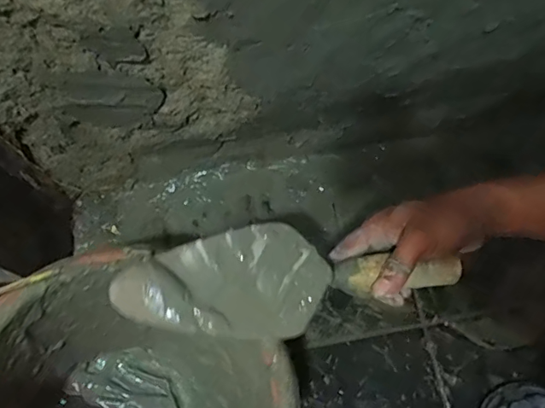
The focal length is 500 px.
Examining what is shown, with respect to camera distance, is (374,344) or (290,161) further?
(290,161)

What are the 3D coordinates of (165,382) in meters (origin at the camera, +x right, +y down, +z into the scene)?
(-0.131, 0.219, 0.611)

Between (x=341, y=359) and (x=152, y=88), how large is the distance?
15.59 inches

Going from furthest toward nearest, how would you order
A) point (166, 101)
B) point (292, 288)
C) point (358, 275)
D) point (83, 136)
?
point (83, 136)
point (166, 101)
point (358, 275)
point (292, 288)

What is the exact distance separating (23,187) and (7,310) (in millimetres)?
184

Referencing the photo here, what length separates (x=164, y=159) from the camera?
0.677m

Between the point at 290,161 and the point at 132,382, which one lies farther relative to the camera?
the point at 290,161

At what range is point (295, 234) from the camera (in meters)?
0.410

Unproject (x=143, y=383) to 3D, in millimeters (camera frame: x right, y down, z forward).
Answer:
(-156, 218, 605)

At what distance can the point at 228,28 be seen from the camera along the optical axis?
1.442 ft

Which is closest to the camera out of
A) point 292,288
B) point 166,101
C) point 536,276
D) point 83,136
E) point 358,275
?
point 292,288

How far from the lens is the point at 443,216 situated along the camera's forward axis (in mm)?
435

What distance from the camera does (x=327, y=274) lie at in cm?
40.2

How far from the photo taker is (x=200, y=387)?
605 millimetres

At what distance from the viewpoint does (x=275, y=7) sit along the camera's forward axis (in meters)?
0.420

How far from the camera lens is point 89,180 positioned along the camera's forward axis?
0.675 m

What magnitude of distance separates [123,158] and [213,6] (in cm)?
30.6

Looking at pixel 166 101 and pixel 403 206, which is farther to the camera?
pixel 166 101

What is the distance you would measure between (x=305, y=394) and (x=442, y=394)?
0.167 metres

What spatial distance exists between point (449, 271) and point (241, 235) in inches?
7.96

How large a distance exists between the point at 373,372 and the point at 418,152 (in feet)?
1.017

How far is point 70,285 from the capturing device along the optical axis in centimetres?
46.9

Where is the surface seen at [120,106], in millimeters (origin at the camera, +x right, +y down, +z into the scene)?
(-162, -104, 529)
